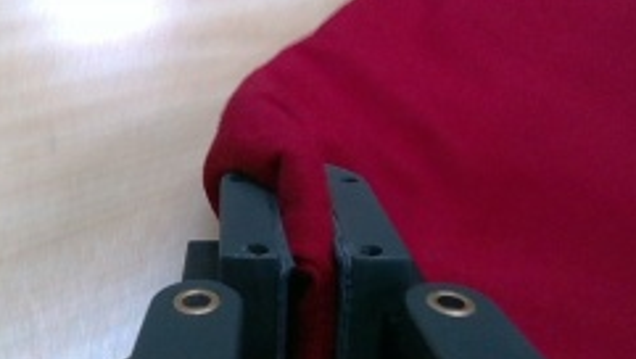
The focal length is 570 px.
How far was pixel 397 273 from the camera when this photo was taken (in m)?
0.083

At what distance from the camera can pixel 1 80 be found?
0.230m

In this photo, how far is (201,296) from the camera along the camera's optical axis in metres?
0.073

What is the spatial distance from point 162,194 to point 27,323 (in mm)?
65

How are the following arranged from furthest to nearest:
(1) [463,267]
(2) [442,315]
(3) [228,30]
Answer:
(3) [228,30]
(1) [463,267]
(2) [442,315]

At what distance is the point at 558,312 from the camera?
0.213 meters

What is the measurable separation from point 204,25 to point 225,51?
0.023 metres

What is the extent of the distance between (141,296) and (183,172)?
0.179 feet

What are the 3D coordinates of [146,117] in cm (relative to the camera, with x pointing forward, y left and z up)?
(23.0, 7.1, 2.6)

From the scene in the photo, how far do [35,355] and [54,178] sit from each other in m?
0.069

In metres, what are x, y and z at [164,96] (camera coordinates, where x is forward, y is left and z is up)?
(0.240, 0.066, 0.036)

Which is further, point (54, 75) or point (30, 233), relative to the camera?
point (54, 75)

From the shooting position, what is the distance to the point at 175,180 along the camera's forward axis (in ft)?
0.694

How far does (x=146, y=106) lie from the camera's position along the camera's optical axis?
234 mm

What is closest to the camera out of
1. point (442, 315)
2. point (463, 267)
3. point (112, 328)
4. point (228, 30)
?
point (442, 315)

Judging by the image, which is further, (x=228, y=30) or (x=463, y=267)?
(x=228, y=30)

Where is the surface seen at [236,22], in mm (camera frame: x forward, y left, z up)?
(282, 41, 78)

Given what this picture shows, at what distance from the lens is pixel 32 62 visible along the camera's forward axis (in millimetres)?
241

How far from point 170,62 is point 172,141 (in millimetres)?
51

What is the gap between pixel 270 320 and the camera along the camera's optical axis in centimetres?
8.3

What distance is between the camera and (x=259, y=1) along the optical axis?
0.971ft

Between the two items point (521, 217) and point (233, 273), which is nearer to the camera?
point (233, 273)

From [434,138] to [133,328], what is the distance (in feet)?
0.442
